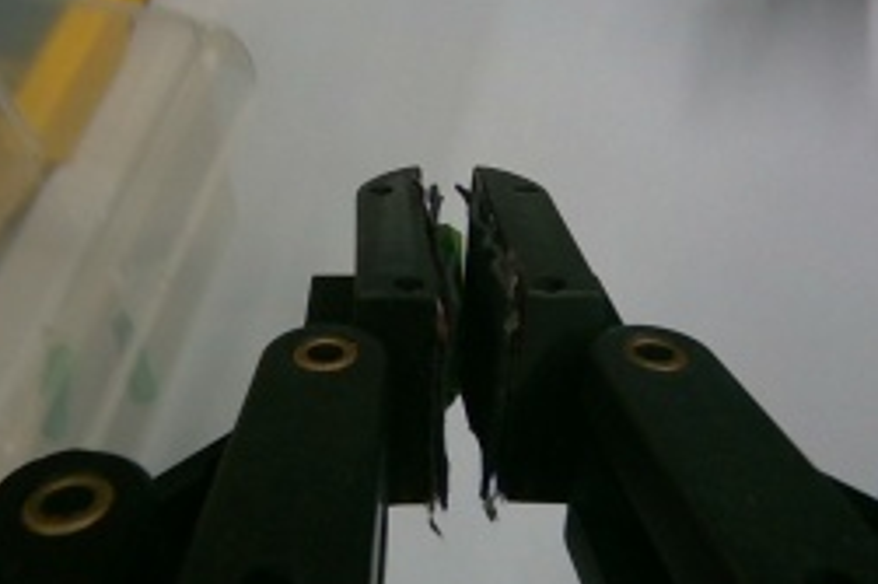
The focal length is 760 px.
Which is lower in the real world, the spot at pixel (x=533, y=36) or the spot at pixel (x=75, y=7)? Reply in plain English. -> Of the spot at pixel (x=533, y=36) and the spot at pixel (x=75, y=7), the spot at pixel (x=533, y=36) is lower.
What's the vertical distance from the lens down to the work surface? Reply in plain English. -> The camera is 0.225 m above the work surface.
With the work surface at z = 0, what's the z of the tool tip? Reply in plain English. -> To bring its tips level with the work surface, the hand must descend 0.122 m.
